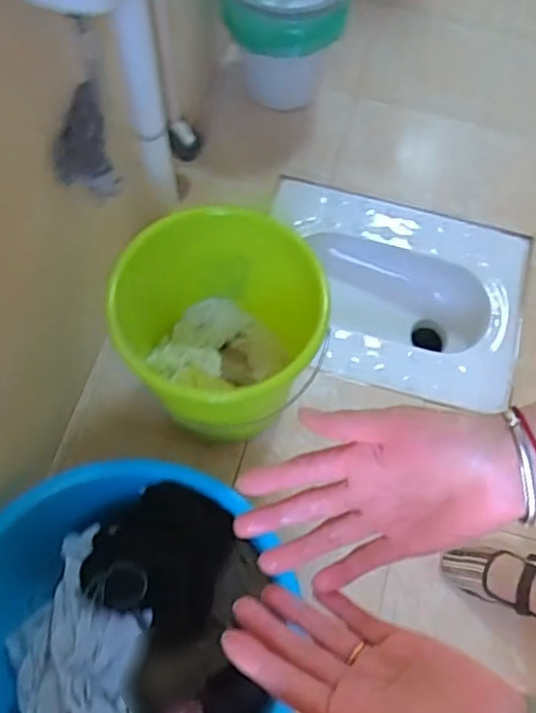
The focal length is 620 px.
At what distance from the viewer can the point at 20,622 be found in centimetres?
88.4

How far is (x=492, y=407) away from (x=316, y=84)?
82.2 centimetres

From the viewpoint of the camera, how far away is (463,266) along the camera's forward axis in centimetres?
132.8

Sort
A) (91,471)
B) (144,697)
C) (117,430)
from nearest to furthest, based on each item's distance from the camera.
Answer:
(144,697), (91,471), (117,430)

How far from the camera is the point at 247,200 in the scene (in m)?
1.37

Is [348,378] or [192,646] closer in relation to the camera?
[192,646]

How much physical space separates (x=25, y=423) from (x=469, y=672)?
0.78 meters

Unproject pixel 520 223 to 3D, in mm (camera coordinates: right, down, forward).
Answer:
(543, -282, 1353)

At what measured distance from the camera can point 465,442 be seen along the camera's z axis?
32.7 centimetres

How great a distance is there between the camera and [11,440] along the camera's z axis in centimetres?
91.2

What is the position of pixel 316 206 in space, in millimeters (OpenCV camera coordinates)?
(105, -321, 1374)

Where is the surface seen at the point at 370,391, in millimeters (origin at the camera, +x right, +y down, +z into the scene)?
(196, 69, 1178)

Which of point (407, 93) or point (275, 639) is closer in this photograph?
point (275, 639)

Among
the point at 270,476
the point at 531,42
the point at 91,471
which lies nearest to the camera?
the point at 270,476

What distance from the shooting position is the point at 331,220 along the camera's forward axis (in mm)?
1369

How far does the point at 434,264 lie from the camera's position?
1335mm

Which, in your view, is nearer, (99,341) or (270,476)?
(270,476)

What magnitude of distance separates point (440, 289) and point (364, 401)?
0.35 metres

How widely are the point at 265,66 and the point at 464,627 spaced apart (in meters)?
1.20

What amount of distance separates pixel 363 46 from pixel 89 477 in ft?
3.96

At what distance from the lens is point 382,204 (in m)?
1.37

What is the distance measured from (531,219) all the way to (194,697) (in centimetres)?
115.9

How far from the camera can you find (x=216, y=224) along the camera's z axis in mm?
949
